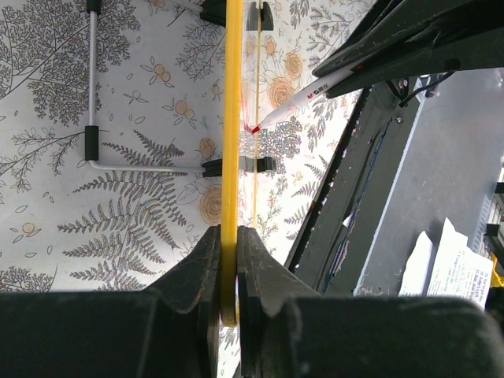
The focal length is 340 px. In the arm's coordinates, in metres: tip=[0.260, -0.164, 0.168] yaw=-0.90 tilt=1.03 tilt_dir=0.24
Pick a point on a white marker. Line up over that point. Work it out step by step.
White marker: pixel (324, 83)
Spot straight below the gripper: (124, 218)
Error right in the picture ≈ 0.088 m
Error up in the picture ≈ 0.093 m
Picture right, in the arm's axes = (cos(yaw), sin(yaw)) = (cos(-0.90), sin(-0.90)) = (0.622, -0.783)
Picture up, in the arm's axes = (-sin(yaw), cos(yaw)) = (0.783, 0.622)
Move = error right * picture right + error up * picture up = 0.088 * (0.622, -0.783) + 0.093 * (0.783, 0.622) = (0.128, -0.011) m
New position = tip + move = (0.260, -0.164) + (0.128, -0.011) = (0.388, -0.175) m
Length of the move = sqrt(0.128^2 + (-0.011)^2) = 0.128 m
Lined up before the move (within 0.02 m)? 0.128 >= 0.02, so no
